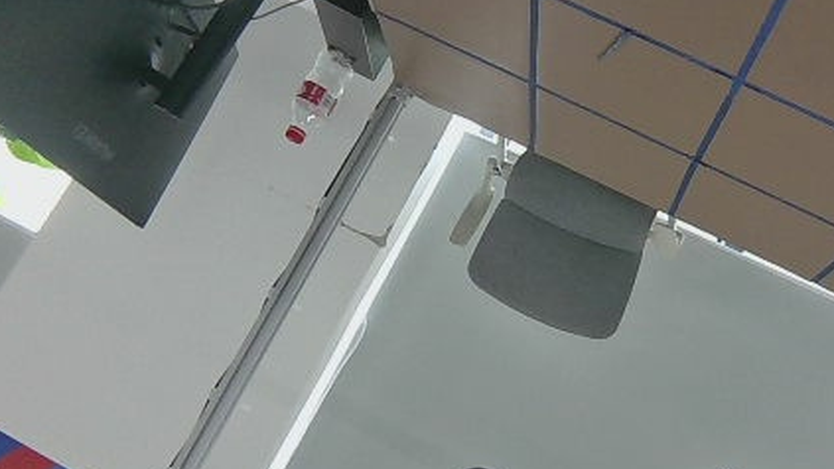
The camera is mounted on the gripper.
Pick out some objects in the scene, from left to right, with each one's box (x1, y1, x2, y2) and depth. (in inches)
1. clear plastic bottle: [286, 49, 353, 144]; 59.4 in
2. gray chair: [469, 152, 655, 339]; 91.8 in

